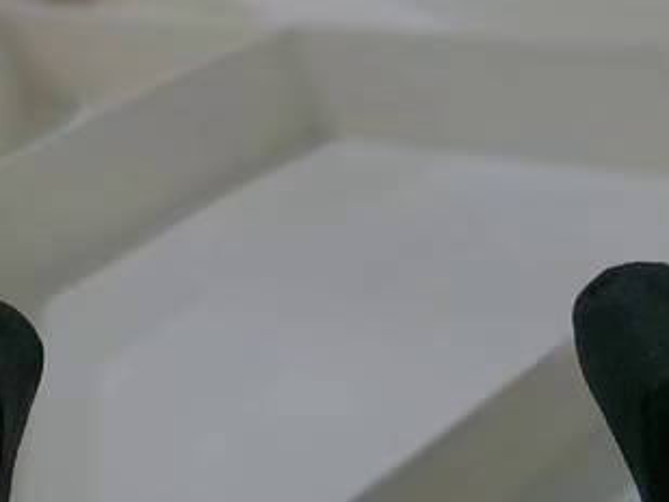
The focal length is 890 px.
[request] hey which is further back, the point at (269, 137) or the point at (663, 453)
[reply] the point at (269, 137)
[request] Compute the norm of the vector from the point at (663, 349) to the point at (646, 466). Measure in cm.
[reply] 1.2 cm
[request] What's the range from the camera to the point at (663, 349)? Measure in cm.
[reply] 8.6 cm
[request] Can you tell how far the point at (55, 269) is from the camera? Measure in cm.
[reply] 19.8 cm
[request] Please identify which of the point at (646, 466) and the point at (35, 273) is nearest the camera.
[reply] the point at (646, 466)
[request] Measure the straight-line distance from the point at (55, 269) to the point at (663, 453). Measure in cm.
[reply] 14.8 cm
[request] Please report the distance between the lens and the point at (172, 256). Measure in cm.
[reply] 20.6 cm
[request] How far apart, point to point, are the point at (172, 256) and the point at (269, 137)? Measure in cm.
[reply] 4.0 cm
